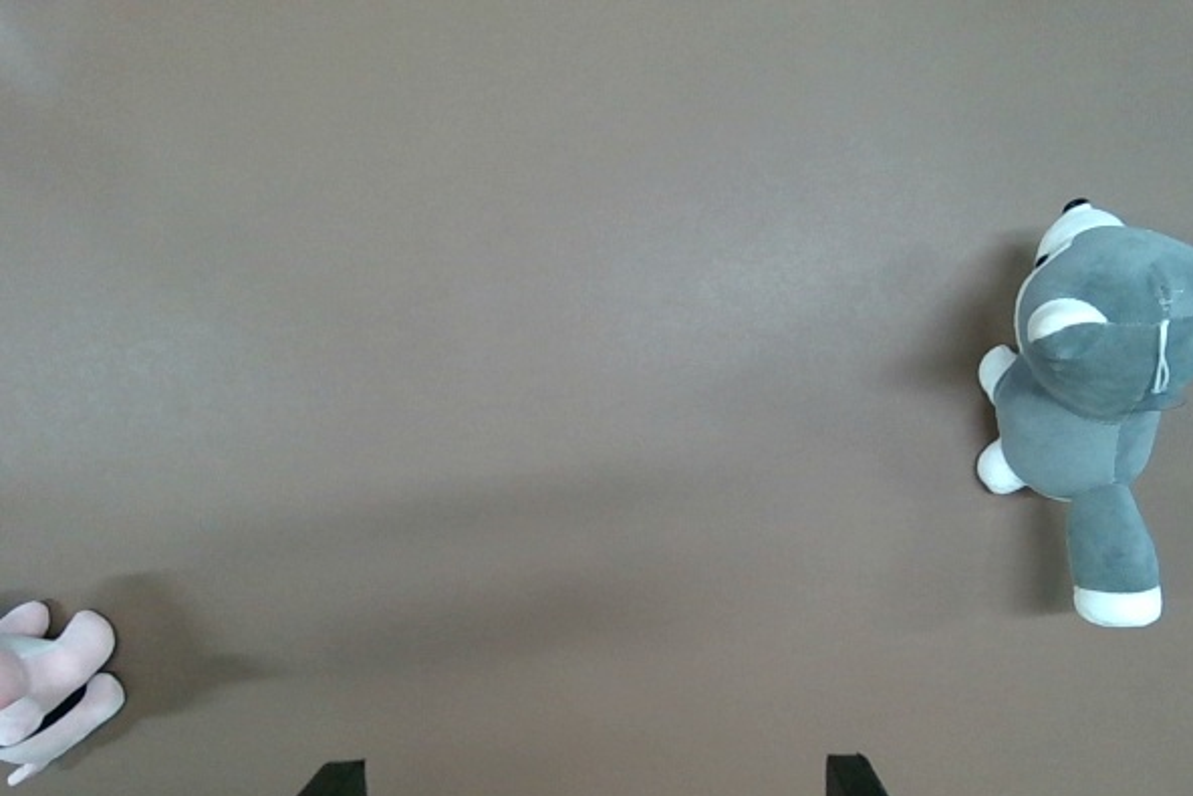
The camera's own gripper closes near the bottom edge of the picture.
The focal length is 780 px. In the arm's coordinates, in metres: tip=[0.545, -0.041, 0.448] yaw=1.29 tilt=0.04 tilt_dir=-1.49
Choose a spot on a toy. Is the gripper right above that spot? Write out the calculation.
Toy: at (1125, 311)
Where the gripper would land: (653, 487)
Error right in the picture ≈ 0.271 m
Error up in the picture ≈ 0.118 m
Picture right, in the arm's axes = (cos(yaw), sin(yaw)) = (cos(1.29), sin(1.29)) = (0.277, 0.961)
Picture up, in the arm's axes = (-sin(yaw), cos(yaw)) = (-0.961, 0.277)
Move = error right * picture right + error up * picture up = 0.271 * (0.277, 0.961) + 0.118 * (-0.961, 0.277) = (-0.038, 0.293) m
New position = tip + move = (0.545, -0.041) + (-0.038, 0.293) = (0.507, 0.252) m
Length of the move = sqrt((-0.038)^2 + 0.293^2) = 0.295 m
Lined up (within 0.02 m)? 0.295 >= 0.02, so no
